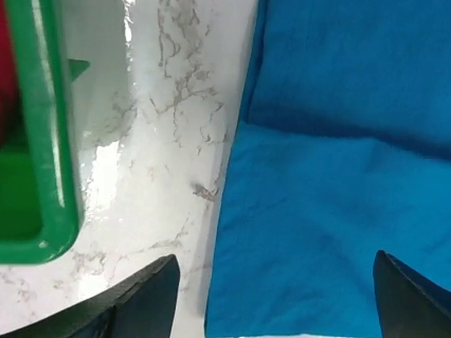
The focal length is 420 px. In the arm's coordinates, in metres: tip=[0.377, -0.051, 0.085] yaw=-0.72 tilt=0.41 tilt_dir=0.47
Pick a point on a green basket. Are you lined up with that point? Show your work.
Green basket: pixel (13, 214)
Where the gripper would land: (252, 178)
Error right in the picture ≈ -0.094 m
Error up in the picture ≈ 0.015 m (as if seen from straight overhead; perspective puts the point's pixel below the landing spot)
Picture right, in the arm's axes = (cos(yaw), sin(yaw)) = (cos(-0.72), sin(-0.72)) = (0.752, -0.659)
Picture up, in the arm's axes = (-sin(yaw), cos(yaw)) = (0.659, 0.752)
Move = error right × picture right + error up × picture up = -0.094 × (0.752, -0.659) + 0.015 × (0.659, 0.752) = (-0.061, 0.073) m
Target = tip + move = (0.377, -0.051) + (-0.061, 0.073) = (0.316, 0.022) m
Length of the move = √((-0.061)² + 0.073²) = 0.095 m
Lined up (within 0.02 m)? 0.095 ≥ 0.02, so no
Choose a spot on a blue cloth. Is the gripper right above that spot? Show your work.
Blue cloth: pixel (427, 109)
Where the gripper would land: (252, 178)
Error right in the picture ≈ 0.089 m
Error up in the picture ≈ 0.033 m
Picture right, in the arm's axes = (cos(yaw), sin(yaw)) = (cos(-0.72), sin(-0.72)) = (0.752, -0.659)
Picture up, in the arm's axes = (-sin(yaw), cos(yaw)) = (0.659, 0.752)
Move = error right × picture right + error up × picture up = 0.089 × (0.752, -0.659) + 0.033 × (0.659, 0.752) = (0.089, -0.034) m
Target = tip + move = (0.377, -0.051) + (0.089, -0.034) = (0.466, -0.085) m
Length of the move = √(0.089² + (-0.034)²) = 0.095 m
Lined up (within 0.02 m)? 0.095 ≥ 0.02, so no
